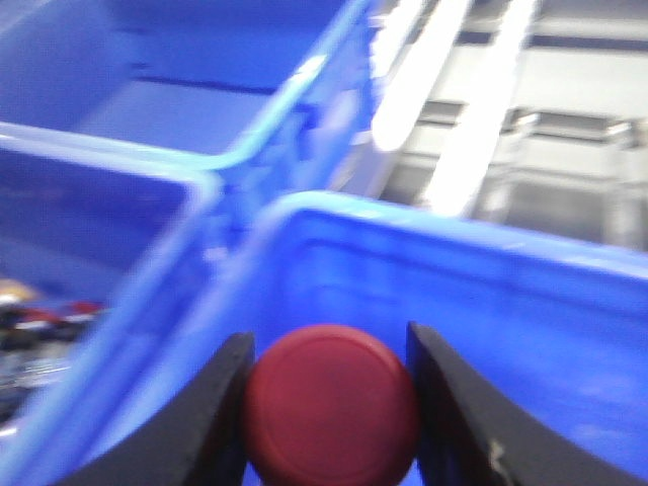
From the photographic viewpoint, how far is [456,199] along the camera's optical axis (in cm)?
47.5

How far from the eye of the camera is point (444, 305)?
0.972 ft

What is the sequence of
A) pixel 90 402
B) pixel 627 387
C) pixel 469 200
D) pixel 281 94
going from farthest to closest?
1. pixel 469 200
2. pixel 281 94
3. pixel 627 387
4. pixel 90 402

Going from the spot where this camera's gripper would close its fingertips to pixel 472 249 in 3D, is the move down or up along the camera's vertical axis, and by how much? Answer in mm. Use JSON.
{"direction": "up", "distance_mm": 23}

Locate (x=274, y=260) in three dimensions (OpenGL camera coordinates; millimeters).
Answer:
(-33, -17, -306)

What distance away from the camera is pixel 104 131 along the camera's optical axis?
0.642 metres

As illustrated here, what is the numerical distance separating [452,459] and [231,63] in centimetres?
62.0

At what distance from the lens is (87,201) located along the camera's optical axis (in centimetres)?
41.0

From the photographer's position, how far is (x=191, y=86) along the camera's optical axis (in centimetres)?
69.4

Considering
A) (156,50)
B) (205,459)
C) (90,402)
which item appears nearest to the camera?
(205,459)

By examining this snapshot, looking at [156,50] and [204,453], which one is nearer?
[204,453]

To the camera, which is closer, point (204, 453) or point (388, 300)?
point (204, 453)

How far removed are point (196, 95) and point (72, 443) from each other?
1.713ft

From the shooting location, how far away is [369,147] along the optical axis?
559mm

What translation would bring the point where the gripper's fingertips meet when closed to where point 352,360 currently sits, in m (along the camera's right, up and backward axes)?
(0.004, 0.007, 0.020)

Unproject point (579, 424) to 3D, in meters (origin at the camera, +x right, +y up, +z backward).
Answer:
(0.169, -0.129, -0.337)

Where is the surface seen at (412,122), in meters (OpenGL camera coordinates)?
(0.100, 0.131, -0.588)

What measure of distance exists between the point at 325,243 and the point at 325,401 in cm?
21.0

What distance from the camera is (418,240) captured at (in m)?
0.272

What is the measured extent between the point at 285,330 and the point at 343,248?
3.34 inches

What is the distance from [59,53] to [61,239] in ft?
0.974

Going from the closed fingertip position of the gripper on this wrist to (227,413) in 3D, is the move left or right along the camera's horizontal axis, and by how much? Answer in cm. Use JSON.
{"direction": "left", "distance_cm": 1.8}

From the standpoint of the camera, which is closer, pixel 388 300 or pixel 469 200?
pixel 388 300

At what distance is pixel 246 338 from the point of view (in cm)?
10.9

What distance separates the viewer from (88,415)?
10.30 inches

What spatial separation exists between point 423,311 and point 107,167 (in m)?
0.241

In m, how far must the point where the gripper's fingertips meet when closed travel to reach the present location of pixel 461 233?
0.170
